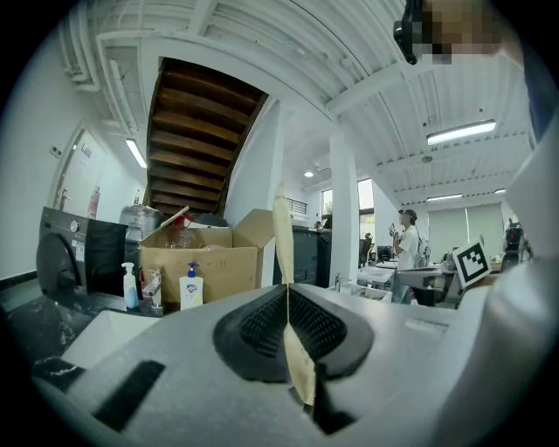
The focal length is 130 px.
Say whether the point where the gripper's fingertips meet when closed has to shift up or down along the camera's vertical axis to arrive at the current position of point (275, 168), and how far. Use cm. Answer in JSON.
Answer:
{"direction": "up", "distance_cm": 48.9}

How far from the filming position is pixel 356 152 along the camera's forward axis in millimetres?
1866

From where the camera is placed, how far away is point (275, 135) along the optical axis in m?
1.074

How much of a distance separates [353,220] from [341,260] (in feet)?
1.459

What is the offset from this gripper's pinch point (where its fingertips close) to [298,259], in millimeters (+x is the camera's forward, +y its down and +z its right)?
(1096, 305, 132)

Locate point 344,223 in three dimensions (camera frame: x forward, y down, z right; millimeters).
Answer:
(1342, 15, 657)

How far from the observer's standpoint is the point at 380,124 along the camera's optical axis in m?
1.411

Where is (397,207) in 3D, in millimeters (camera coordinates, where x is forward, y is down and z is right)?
(4105, -548, 4377)

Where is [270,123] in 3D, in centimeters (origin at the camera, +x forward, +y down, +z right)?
(125.3, -108.4, -14.4)

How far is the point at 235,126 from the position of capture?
139.8cm

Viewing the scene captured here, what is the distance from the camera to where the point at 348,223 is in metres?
1.303

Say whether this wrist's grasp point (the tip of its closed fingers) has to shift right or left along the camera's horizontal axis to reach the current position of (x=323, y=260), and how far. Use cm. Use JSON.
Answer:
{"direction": "right", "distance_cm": 49.8}

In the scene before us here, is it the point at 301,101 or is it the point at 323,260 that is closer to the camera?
the point at 301,101

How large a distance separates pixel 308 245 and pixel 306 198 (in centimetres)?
573.9

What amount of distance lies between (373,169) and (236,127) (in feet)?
8.713

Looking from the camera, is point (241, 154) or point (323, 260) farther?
point (241, 154)

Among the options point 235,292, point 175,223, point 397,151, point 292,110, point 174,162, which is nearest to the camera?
point 235,292

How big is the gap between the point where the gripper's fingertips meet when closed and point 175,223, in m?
0.973

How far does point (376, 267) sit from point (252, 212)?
2142 mm

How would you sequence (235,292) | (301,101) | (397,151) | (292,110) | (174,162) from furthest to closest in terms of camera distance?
1. (397,151)
2. (174,162)
3. (292,110)
4. (301,101)
5. (235,292)

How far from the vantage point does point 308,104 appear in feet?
3.778

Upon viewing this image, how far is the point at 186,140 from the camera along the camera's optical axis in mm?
1317

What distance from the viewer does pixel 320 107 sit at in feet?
3.924

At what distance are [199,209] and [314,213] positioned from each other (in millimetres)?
5087

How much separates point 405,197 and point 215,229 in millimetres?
5621

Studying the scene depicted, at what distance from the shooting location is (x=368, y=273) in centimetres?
152.0

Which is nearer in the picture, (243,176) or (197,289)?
(197,289)
